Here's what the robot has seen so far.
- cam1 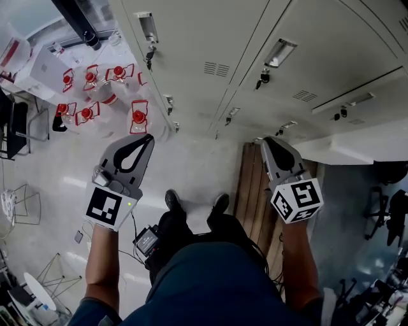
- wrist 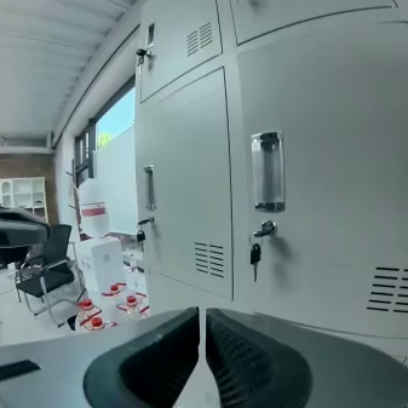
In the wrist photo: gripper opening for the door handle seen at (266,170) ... 5 centimeters.
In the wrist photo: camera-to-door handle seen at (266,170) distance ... 26 centimeters.
